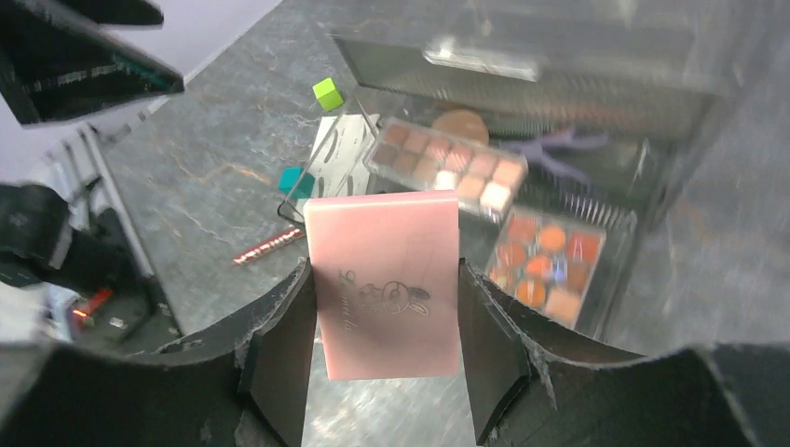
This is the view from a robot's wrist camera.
Operator: Suppose a lens blur is added that grows stronger with distance from the camera. Which of the teal cube at [289, 183] or the pink compact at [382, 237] would be more blurred?
Robot: The teal cube
Operator: Towing the pink compact and the teal cube at [289, 183] away from the lens together, is the pink compact the trailing one?
Robot: Yes
